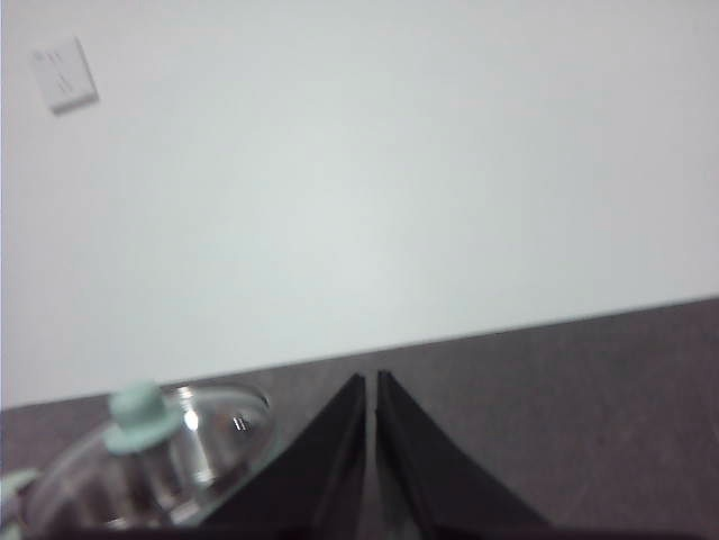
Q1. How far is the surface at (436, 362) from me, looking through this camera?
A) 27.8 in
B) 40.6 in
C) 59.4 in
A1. A

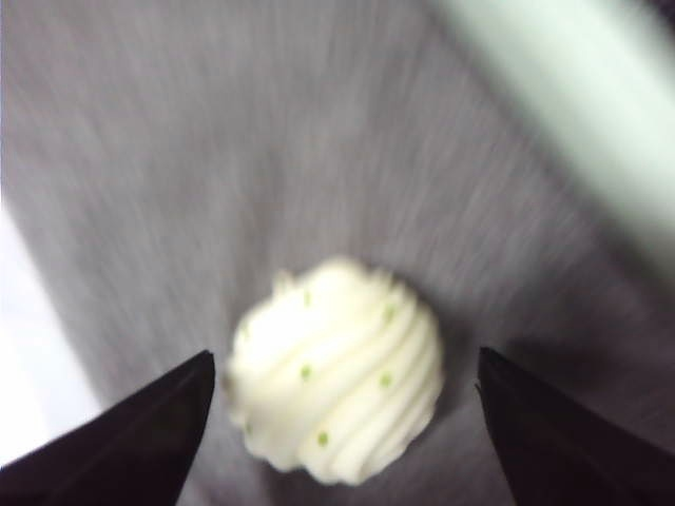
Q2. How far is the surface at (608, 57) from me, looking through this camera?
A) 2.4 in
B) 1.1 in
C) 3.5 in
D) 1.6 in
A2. C

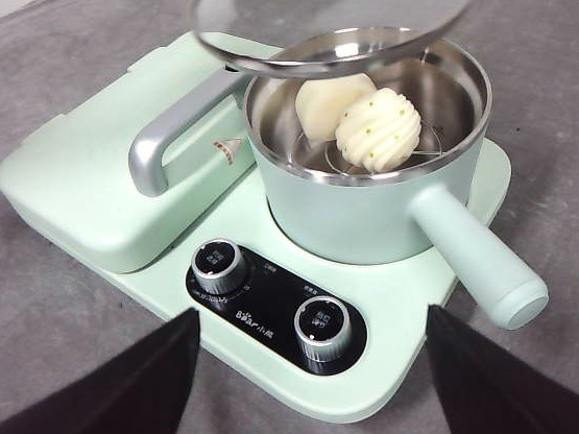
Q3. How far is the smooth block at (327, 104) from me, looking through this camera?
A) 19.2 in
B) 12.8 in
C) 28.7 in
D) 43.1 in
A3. B

